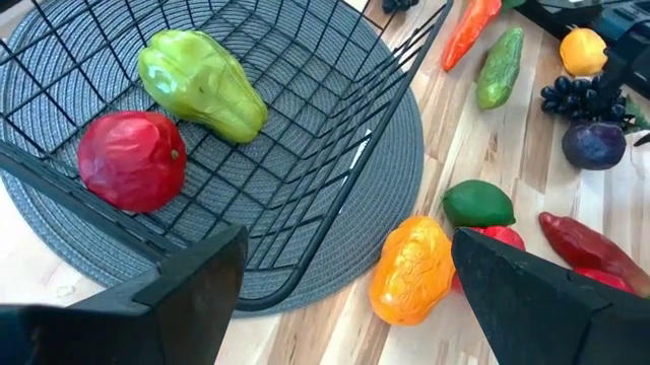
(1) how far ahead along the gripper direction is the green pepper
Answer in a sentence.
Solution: Along where the gripper points, the separation between its tips and the green pepper is 152 mm.
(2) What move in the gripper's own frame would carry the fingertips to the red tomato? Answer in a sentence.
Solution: Expressed in the hand's own frame, the displacement to the red tomato is 129 mm to the left, 2 mm up and 96 mm forward.
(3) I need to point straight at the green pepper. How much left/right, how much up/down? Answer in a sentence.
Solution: The gripper is lined up with the green pepper once it moves 103 mm to the left and 44 mm up.
